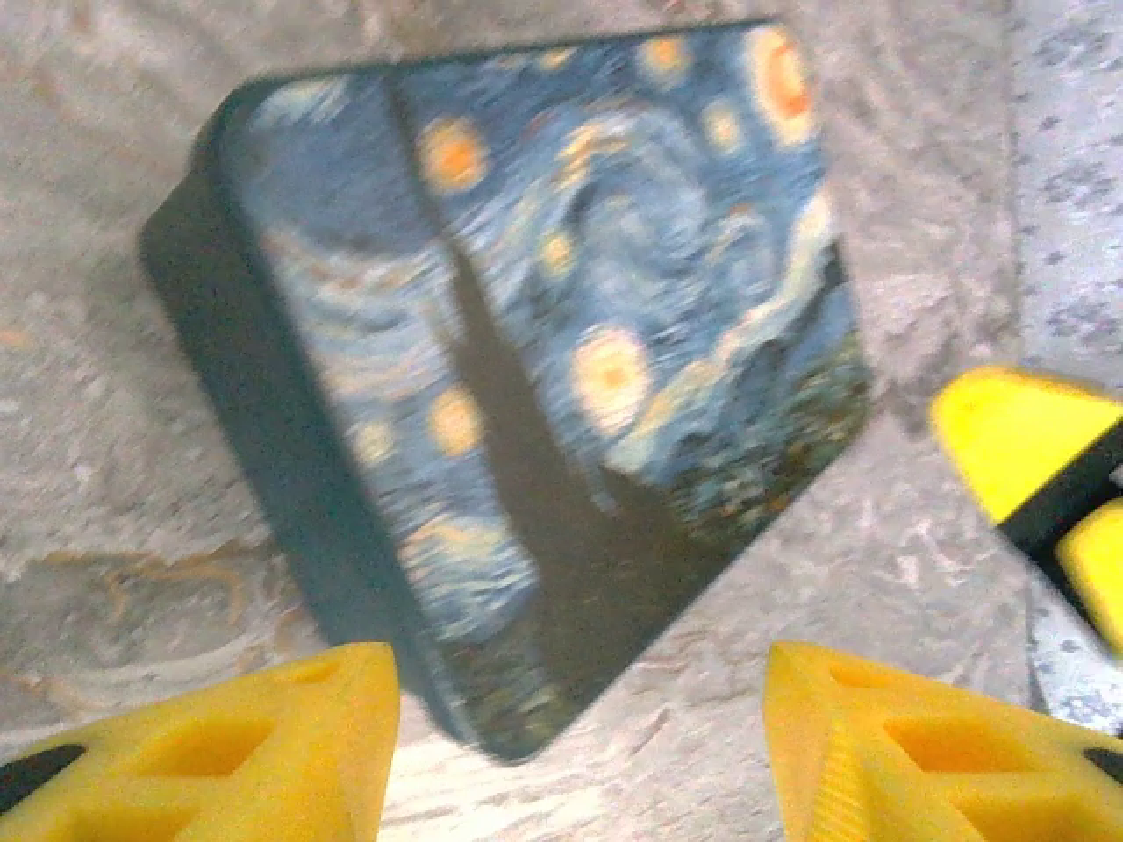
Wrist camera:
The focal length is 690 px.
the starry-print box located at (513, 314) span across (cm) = 12.8
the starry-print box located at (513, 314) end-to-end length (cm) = 18.2
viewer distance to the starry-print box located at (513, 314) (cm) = 13.1
